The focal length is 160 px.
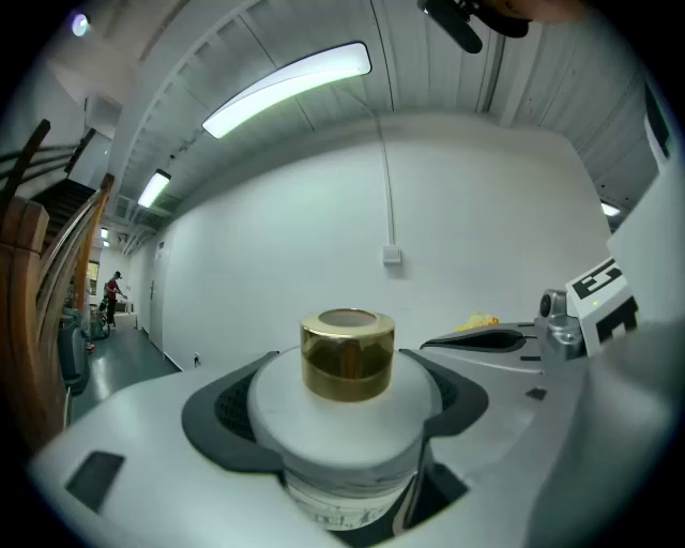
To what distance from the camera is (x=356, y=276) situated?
2.810 ft

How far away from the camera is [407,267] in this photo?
0.789 m

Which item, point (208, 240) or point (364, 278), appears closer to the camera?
point (364, 278)

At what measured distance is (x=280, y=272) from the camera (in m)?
1.004

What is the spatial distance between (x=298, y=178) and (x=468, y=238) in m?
1.197

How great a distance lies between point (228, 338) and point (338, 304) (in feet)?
3.182

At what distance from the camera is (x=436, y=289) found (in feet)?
2.405

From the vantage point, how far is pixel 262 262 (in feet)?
3.484

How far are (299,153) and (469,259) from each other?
1.452m

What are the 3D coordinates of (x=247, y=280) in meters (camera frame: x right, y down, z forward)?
(-0.692, 0.052, 1.081)

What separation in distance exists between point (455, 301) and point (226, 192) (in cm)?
215.9

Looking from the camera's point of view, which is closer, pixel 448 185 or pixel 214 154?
pixel 448 185

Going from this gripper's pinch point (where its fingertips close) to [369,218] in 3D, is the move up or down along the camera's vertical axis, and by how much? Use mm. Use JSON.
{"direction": "up", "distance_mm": 367}

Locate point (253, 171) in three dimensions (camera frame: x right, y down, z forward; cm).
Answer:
(-86.7, -99.2, 129.7)

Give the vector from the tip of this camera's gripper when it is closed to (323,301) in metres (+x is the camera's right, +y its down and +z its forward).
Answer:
(-0.113, 0.100, 0.778)

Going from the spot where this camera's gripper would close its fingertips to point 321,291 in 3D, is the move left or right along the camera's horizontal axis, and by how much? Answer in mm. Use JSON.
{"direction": "left", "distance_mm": 126}

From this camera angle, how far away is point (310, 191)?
103.9 cm

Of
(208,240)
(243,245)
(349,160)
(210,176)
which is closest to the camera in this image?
(349,160)

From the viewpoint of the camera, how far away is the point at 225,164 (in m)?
1.418

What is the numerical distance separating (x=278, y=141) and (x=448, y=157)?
1.500 m

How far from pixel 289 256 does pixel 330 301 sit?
398 millimetres

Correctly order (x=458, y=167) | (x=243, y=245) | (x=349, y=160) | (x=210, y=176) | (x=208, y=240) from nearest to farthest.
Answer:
(x=458, y=167), (x=349, y=160), (x=243, y=245), (x=208, y=240), (x=210, y=176)

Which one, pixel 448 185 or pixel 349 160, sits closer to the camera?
pixel 448 185

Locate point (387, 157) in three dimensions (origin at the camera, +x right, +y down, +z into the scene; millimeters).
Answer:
(300, -769, 913)

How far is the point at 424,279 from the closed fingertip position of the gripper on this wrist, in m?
0.761

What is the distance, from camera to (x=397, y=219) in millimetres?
838

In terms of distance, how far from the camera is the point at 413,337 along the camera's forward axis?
730 mm
